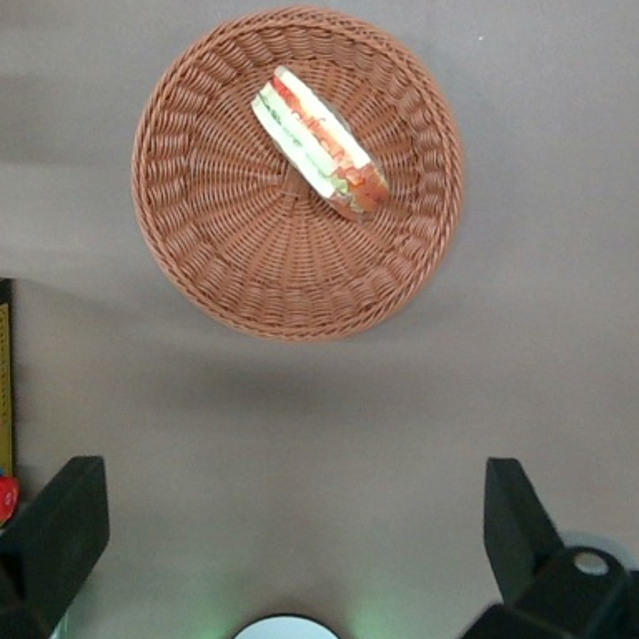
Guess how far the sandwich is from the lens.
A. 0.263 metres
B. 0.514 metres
B
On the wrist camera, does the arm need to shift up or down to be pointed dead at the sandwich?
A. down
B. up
B
